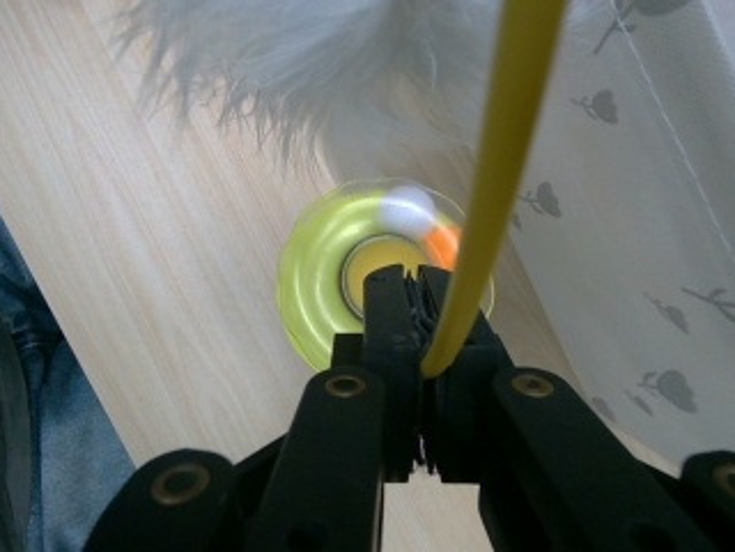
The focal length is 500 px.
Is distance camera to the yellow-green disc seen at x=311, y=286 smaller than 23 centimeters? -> yes
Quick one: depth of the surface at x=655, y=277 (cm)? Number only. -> 18.3
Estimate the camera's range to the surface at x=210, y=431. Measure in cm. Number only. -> 31.6
